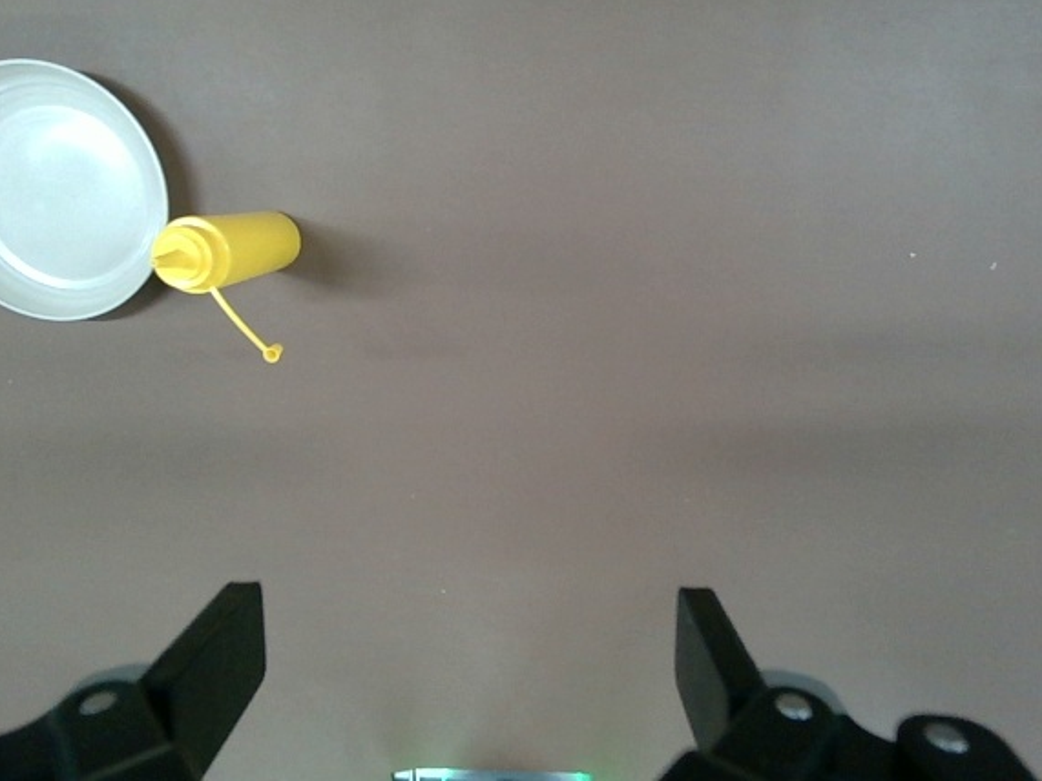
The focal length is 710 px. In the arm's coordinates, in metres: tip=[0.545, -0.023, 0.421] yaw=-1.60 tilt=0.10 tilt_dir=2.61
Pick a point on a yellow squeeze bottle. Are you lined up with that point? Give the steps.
Yellow squeeze bottle: pixel (203, 252)
Spot straight below the gripper: (528, 314)
Gap right in the picture ≈ -0.189 m
Gap up in the picture ≈ 0.064 m
Picture right, in the arm's axes = (cos(yaw), sin(yaw)) = (cos(-1.60), sin(-1.60)) = (-0.029, -1.000)
Picture up, in the arm's axes = (-sin(yaw), cos(yaw)) = (1.000, -0.029)
Move = gap right × picture right + gap up × picture up = -0.189 × (-0.029, -1.000) + 0.064 × (1.000, -0.029) = (0.069, 0.187) m
New position = tip + move = (0.545, -0.023) + (0.069, 0.187) = (0.614, 0.164) m
Distance to move = √(0.069² + 0.187²) = 0.199 m
Lined up (within 0.02 m)? 0.199 ≥ 0.02, so no
